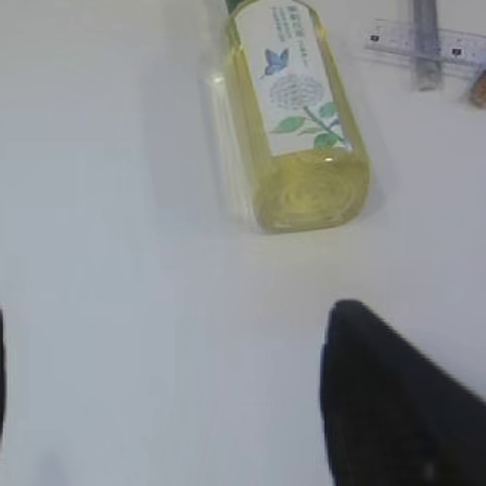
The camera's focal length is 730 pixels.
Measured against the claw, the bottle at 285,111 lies right.
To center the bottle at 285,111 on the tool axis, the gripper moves 68 mm to the right and 42 mm down.
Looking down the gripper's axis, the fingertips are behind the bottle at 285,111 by 269 mm.
